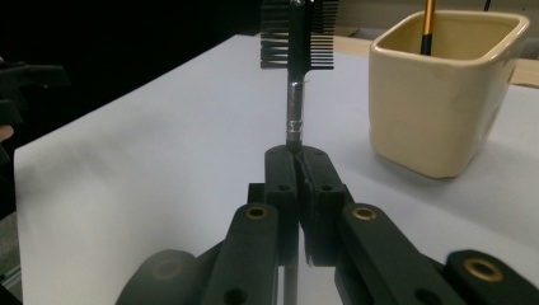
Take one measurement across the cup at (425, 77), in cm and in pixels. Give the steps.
True size: about 10.6 cm
Endpoints: (369, 57), (500, 105)
Apparent size = sqrt((500 - 369)^2 + (105 - 57)^2) = 140 px
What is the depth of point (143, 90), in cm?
53.6
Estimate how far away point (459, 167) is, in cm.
22.2
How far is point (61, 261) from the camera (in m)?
0.268
